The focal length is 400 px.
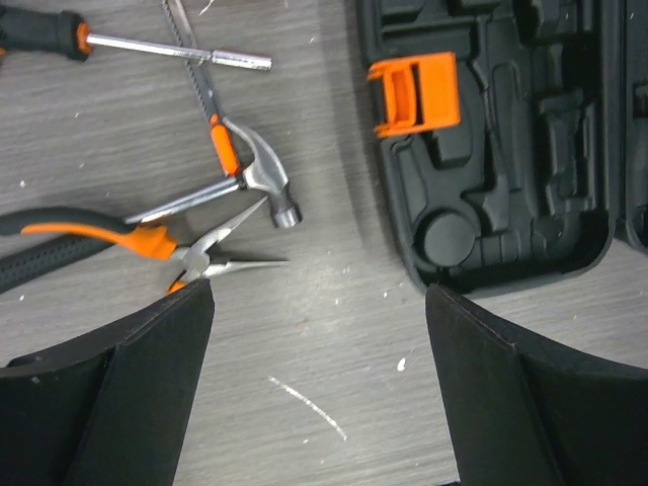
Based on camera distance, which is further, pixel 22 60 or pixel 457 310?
pixel 22 60

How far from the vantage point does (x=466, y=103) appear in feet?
0.80

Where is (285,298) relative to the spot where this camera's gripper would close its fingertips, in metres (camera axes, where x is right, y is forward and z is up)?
(-0.025, 0.122, -0.020)

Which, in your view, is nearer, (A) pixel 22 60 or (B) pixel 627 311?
(A) pixel 22 60

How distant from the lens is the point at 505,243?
26.4 cm

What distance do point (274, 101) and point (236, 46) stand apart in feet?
0.13

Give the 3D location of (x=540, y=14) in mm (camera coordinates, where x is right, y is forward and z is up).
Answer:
(123, 224, 131)

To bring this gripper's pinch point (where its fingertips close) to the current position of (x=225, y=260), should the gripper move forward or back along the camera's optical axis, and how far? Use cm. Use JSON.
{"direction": "forward", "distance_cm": 10.2}

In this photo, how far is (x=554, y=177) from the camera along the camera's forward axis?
251 mm

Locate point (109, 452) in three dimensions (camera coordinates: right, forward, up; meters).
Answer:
(-0.043, 0.078, -0.041)

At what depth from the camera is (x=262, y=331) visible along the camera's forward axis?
275mm

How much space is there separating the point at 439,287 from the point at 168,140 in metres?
0.19

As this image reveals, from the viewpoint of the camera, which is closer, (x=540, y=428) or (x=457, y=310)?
(x=540, y=428)

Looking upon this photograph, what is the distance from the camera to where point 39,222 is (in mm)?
208

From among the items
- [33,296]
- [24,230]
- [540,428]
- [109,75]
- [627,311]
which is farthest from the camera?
[627,311]

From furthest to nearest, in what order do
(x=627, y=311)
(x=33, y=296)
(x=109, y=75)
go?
(x=627, y=311)
(x=33, y=296)
(x=109, y=75)

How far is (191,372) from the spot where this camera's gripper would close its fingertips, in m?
0.05

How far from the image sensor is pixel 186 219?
253mm

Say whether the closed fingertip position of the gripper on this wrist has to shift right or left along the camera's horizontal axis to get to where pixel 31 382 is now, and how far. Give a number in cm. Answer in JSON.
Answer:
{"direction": "left", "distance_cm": 4.0}

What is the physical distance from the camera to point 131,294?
0.26 metres

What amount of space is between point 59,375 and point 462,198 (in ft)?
0.79

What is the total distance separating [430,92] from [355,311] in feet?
0.49

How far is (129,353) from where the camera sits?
0.09m

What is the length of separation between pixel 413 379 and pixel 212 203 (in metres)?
0.19

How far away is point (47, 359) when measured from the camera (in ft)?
0.24

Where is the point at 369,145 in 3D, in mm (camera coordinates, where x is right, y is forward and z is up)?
(29, 257, 64)
